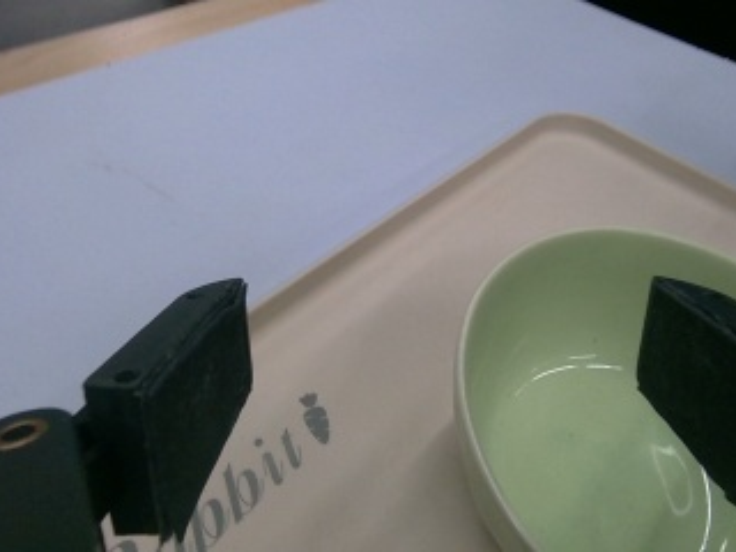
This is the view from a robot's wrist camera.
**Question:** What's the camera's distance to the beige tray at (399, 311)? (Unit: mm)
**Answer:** Around 213 mm.

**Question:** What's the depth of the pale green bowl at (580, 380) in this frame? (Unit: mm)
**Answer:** Around 198 mm.

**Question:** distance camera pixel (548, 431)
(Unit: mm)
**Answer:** Around 183 mm.

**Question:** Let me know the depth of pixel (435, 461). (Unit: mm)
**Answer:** Around 174 mm.

